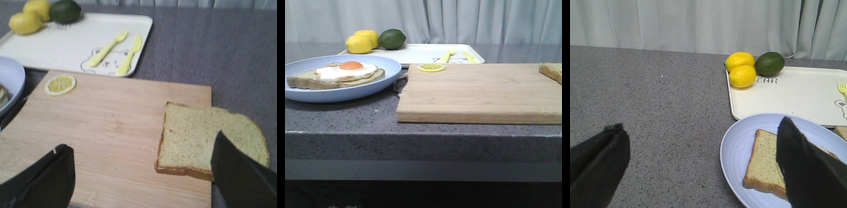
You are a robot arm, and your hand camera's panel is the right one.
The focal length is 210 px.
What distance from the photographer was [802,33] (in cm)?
69.8

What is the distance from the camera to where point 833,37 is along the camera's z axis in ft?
2.327

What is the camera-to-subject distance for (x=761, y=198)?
0.986ft

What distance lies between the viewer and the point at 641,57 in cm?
68.2

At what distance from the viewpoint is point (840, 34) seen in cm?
70.3

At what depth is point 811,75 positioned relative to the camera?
2.086 ft

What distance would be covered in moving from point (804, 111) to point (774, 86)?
11.1cm

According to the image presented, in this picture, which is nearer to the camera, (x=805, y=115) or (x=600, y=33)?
(x=805, y=115)

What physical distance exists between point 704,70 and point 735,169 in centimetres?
35.6

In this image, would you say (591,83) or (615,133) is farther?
(591,83)

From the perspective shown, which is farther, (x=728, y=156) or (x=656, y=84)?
(x=656, y=84)

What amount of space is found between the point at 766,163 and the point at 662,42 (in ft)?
1.778

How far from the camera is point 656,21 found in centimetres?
67.6

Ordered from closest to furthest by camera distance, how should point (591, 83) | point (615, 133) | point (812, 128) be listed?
1. point (615, 133)
2. point (812, 128)
3. point (591, 83)

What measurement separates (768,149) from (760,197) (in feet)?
0.259

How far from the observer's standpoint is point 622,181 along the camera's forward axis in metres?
0.314

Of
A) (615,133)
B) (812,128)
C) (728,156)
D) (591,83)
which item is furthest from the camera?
(591,83)

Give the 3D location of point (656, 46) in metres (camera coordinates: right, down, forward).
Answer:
(-0.181, -0.163, 0.728)

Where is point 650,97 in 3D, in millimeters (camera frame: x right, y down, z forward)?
(-136, 8, 498)

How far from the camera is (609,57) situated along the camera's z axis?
671 millimetres

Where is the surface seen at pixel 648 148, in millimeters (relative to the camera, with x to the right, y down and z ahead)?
(-103, 94, 368)

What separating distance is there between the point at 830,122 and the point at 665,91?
0.376m

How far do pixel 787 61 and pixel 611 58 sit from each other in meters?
0.575
